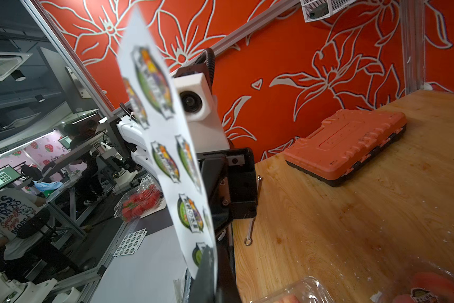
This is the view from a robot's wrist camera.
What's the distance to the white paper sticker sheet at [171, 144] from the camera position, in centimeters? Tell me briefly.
7.4 centimetres from the camera.

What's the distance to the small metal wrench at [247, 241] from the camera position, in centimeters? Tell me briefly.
45.7 centimetres from the camera.

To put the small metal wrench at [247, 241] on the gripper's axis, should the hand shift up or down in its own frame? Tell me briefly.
The gripper should go down.

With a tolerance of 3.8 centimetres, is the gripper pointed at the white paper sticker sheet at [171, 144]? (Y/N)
N.

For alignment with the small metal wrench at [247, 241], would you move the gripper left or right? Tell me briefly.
Right!

